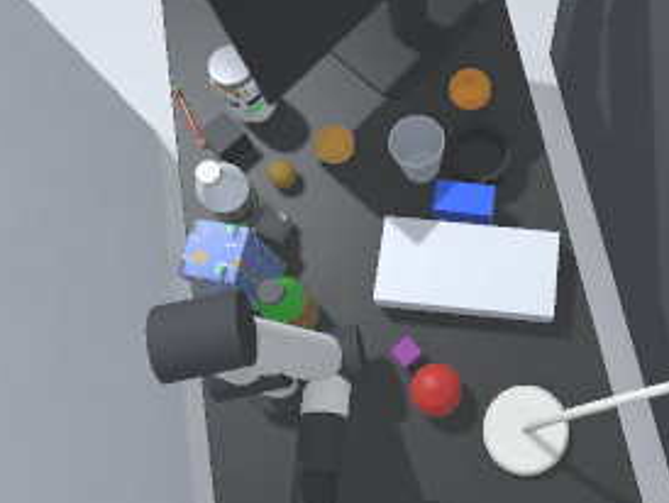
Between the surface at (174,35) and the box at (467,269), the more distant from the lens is the surface at (174,35).
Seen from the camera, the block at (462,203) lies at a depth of 107.8 cm.
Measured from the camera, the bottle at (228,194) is 106.3 cm away.
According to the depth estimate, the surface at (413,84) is 119.9 cm from the camera.
